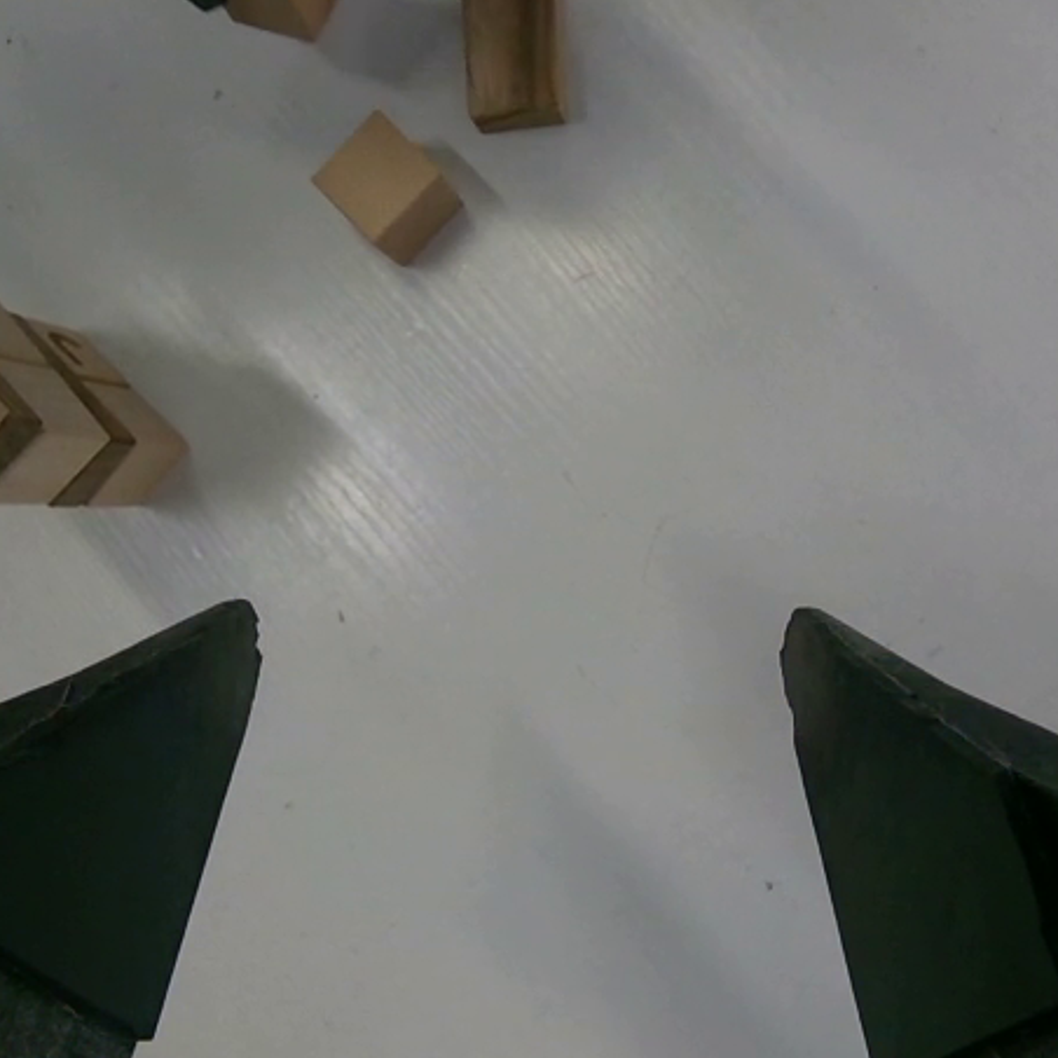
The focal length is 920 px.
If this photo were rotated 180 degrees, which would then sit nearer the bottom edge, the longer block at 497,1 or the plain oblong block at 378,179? The longer block.
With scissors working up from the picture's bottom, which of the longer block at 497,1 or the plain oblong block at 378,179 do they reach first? The plain oblong block.
